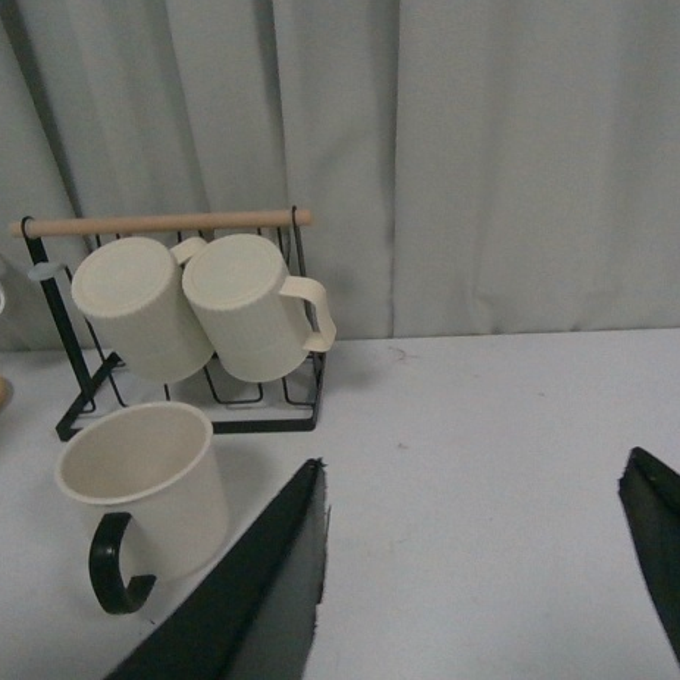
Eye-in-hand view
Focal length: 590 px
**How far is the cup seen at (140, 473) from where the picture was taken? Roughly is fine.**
roughly 42 cm

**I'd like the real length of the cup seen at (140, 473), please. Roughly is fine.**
roughly 12 cm

